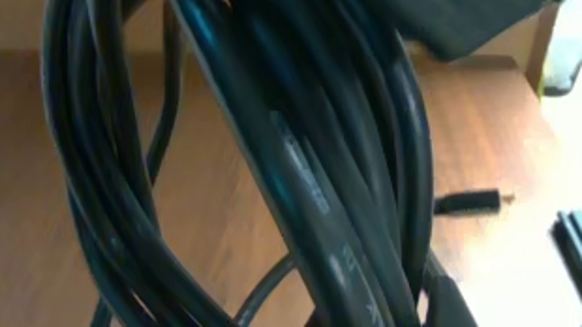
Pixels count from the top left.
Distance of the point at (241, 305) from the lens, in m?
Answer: approx. 0.542 m
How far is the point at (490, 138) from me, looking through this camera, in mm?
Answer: approx. 718 mm
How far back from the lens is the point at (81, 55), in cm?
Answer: approx. 10.1 cm
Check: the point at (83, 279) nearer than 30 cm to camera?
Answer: no
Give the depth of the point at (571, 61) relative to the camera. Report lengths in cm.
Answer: approx. 225.7 cm
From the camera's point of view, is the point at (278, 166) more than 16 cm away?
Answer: no
